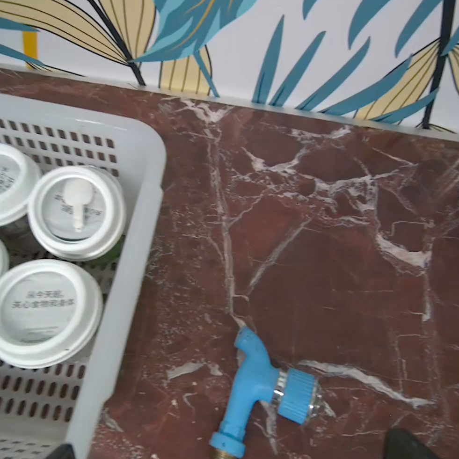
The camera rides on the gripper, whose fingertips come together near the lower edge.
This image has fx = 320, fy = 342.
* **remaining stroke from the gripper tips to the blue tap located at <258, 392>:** 5.1 inches
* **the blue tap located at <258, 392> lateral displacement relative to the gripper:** right 0.8 inches
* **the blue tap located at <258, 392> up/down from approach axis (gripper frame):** down 4.6 inches
